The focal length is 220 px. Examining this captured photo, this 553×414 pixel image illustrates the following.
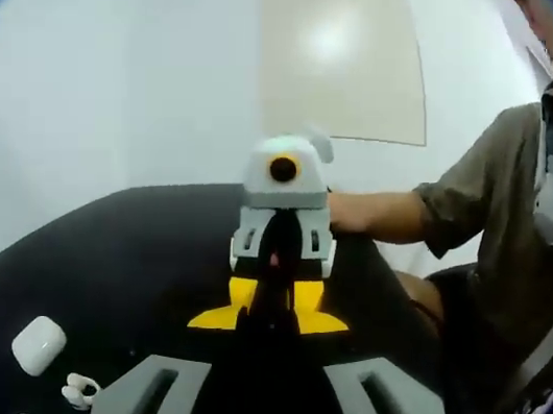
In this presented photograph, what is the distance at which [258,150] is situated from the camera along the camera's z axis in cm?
18.9

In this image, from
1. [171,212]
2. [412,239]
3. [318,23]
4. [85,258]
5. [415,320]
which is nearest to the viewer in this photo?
[415,320]

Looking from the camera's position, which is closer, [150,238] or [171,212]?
[150,238]

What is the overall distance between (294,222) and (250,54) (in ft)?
2.074

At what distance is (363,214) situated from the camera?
0.294 m

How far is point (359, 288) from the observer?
0.191 metres

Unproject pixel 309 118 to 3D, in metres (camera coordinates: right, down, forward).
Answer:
(0.104, -0.278, 0.651)

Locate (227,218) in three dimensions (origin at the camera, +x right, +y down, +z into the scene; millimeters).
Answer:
(-84, 20, 378)

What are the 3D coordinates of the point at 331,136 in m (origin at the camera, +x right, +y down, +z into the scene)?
(0.176, -0.226, 0.668)

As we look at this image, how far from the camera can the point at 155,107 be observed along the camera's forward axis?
2.047ft

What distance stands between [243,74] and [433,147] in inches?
29.01

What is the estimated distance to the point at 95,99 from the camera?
462 mm

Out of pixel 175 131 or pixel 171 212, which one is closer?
pixel 171 212

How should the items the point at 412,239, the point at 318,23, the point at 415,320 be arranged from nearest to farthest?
the point at 415,320, the point at 412,239, the point at 318,23

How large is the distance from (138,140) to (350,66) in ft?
2.550

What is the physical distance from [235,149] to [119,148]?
441 millimetres

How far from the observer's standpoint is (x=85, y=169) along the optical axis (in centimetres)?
47.5

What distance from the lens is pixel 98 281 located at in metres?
0.177

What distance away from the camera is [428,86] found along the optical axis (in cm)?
59.7

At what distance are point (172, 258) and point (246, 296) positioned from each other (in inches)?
5.80

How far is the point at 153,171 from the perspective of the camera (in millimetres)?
693

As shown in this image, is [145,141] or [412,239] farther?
[145,141]
